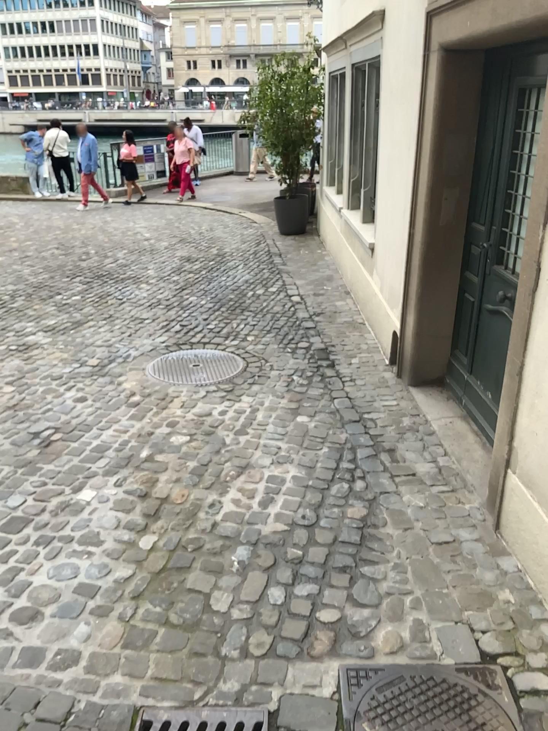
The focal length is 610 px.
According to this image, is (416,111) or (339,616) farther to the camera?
(416,111)

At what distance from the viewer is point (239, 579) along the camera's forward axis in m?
2.34

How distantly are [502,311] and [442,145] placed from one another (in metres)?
1.02

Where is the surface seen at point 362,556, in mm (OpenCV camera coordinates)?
(359, 799, 2461)

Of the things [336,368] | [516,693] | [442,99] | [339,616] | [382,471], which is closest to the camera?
[516,693]

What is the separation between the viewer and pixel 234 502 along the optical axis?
9.23ft

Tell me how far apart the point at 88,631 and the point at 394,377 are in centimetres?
261

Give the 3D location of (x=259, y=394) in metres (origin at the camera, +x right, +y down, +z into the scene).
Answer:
(-0.08, 0.23, 3.92)

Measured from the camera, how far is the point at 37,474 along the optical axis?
9.75 ft

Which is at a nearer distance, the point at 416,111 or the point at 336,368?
the point at 416,111

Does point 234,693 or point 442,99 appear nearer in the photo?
point 234,693

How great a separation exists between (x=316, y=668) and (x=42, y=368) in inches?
121

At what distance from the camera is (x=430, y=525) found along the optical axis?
2662mm

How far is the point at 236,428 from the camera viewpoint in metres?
3.48

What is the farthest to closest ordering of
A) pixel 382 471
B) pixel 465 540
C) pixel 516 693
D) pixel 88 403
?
1. pixel 88 403
2. pixel 382 471
3. pixel 465 540
4. pixel 516 693

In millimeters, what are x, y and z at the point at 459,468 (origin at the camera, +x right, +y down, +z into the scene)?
(945, 561, 3107)

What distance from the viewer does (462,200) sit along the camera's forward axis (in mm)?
3621

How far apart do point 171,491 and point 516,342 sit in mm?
1659

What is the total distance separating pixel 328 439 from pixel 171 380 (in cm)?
128

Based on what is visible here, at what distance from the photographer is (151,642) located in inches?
80.4

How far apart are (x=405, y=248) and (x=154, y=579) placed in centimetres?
244

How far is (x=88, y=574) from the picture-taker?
234 centimetres

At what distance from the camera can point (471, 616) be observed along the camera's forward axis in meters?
2.14
